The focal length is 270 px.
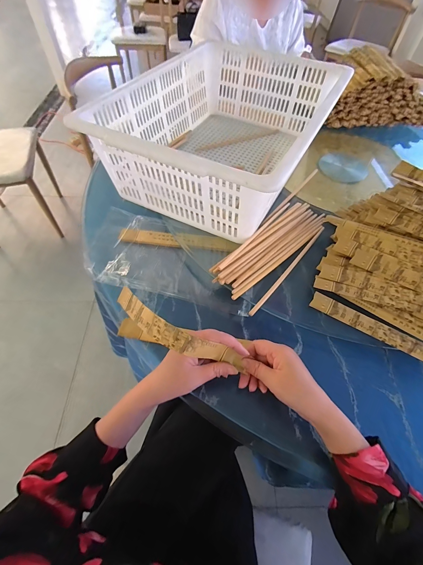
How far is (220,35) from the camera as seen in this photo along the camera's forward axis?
0.863 meters

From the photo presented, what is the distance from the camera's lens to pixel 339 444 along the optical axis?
1.031 feet

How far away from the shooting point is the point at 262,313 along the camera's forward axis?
470 millimetres

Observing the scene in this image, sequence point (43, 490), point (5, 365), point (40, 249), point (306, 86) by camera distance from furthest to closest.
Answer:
1. point (40, 249)
2. point (5, 365)
3. point (306, 86)
4. point (43, 490)

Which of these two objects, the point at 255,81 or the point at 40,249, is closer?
the point at 255,81

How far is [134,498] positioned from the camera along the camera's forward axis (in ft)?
1.508

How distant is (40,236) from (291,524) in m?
1.547

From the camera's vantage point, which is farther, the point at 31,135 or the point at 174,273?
the point at 31,135

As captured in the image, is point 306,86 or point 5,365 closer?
point 306,86

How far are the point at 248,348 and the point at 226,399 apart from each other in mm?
102

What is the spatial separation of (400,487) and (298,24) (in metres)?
1.323

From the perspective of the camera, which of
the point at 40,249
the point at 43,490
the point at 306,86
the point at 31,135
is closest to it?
the point at 43,490

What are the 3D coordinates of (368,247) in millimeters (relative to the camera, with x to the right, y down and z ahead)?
(265, -59, 449)

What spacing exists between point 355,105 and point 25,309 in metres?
1.481

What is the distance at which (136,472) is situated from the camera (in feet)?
1.585

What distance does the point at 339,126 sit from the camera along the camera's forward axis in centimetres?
73.2

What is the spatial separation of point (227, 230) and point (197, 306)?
0.151 m

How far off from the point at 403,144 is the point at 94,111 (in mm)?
830

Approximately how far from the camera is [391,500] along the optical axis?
0.284m

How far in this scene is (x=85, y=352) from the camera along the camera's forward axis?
1136mm

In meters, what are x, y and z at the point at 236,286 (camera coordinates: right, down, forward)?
(0.041, 0.007, 0.450)

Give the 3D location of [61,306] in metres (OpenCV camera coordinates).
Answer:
(-0.701, 0.110, 1.241)

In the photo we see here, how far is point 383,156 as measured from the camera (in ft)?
2.292
